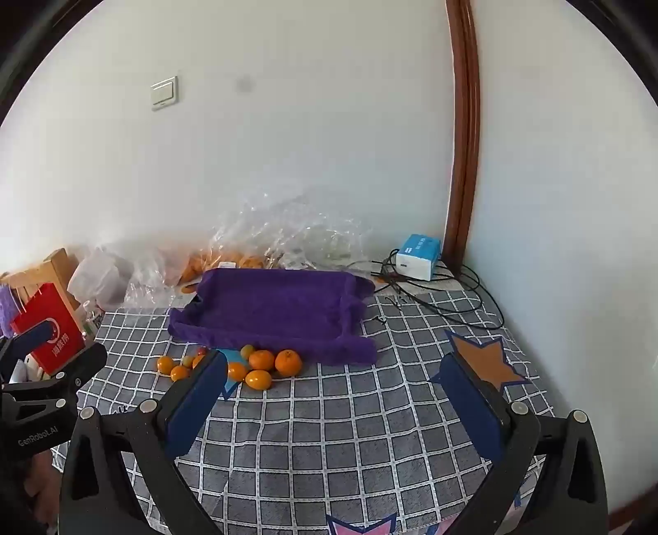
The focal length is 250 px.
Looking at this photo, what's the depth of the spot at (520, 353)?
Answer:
0.399 m from the camera.
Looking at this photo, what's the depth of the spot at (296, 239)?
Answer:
0.627 m from the camera.
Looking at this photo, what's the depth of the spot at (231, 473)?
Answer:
0.233 m from the camera.
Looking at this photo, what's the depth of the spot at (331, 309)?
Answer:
0.499 m from the camera.
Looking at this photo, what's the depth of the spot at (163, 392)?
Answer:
0.325 m from the camera.
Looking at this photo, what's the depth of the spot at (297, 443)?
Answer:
0.277 m from the camera.
